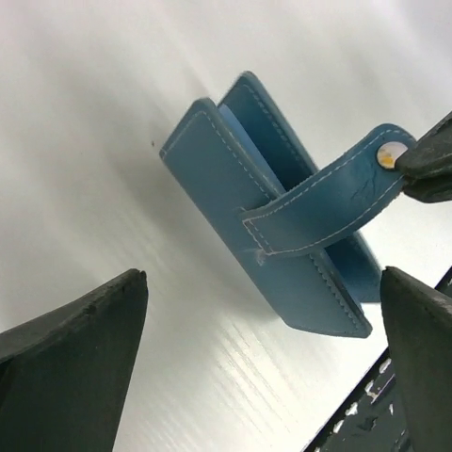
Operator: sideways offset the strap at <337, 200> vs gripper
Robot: right: 22 millimetres
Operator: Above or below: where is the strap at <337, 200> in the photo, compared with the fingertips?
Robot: above
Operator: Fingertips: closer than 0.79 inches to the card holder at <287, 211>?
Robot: no
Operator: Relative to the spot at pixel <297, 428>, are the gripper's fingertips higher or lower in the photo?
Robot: higher
